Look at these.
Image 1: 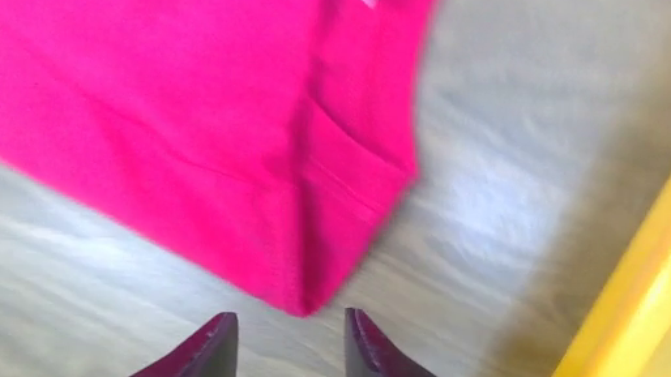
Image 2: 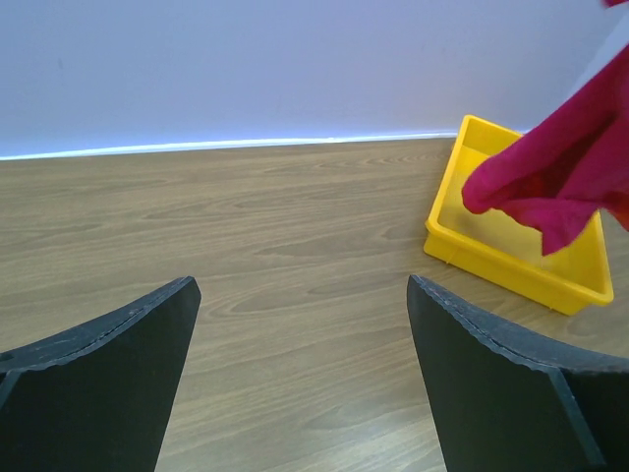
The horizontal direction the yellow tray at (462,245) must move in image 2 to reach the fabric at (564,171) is right.
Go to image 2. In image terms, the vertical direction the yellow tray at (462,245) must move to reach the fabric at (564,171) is up.
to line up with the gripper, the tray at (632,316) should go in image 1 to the left.
